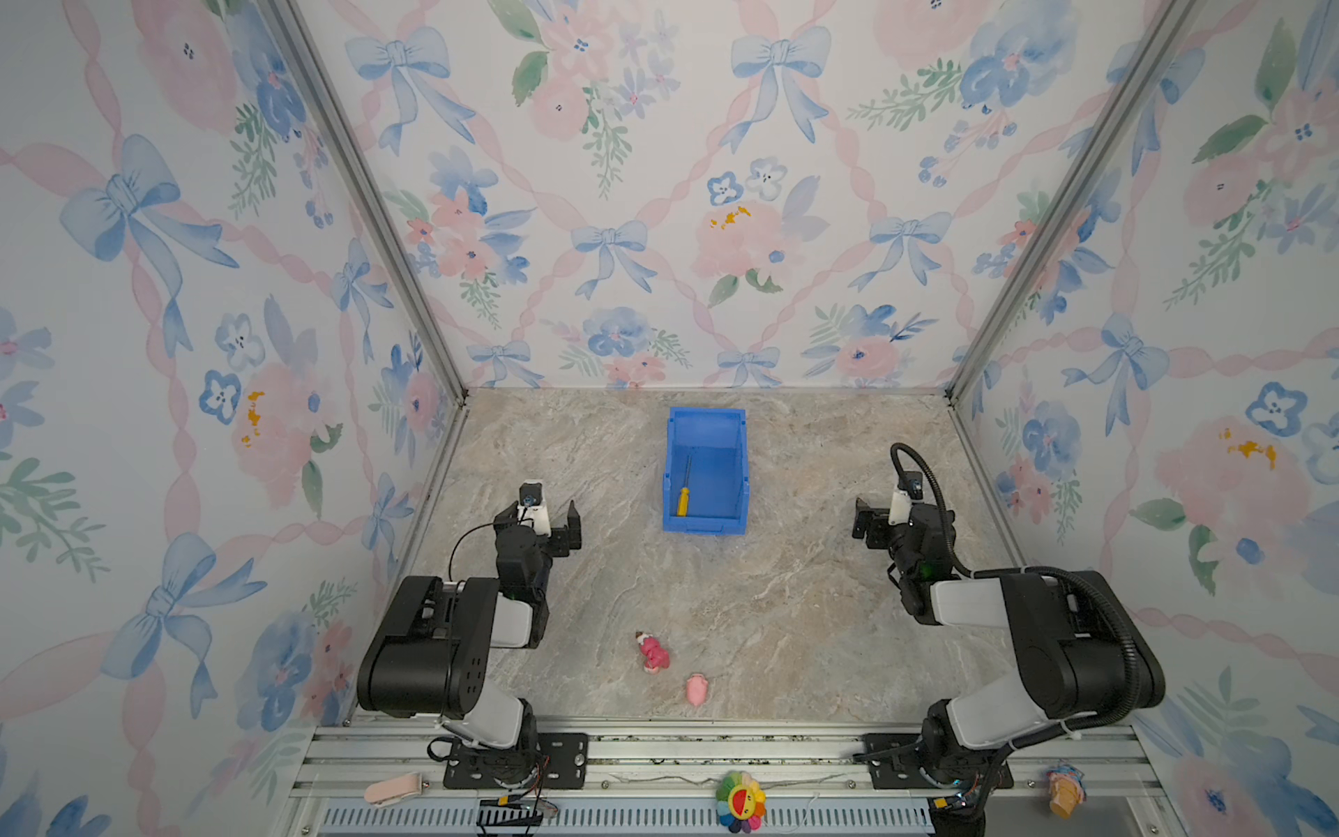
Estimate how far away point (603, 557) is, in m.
0.962
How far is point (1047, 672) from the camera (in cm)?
46.4
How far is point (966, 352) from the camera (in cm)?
117.0
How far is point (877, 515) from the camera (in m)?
0.858
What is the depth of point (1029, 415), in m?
1.015
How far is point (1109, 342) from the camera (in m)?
0.826
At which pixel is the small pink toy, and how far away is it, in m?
(697, 688), 0.805 m
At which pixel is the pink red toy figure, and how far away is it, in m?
(655, 658), 0.819 m
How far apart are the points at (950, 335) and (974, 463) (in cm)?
28.4
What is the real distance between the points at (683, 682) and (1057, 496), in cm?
73.9
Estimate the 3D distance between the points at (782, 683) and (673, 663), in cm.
17.7
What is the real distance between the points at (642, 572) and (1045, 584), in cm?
61.0
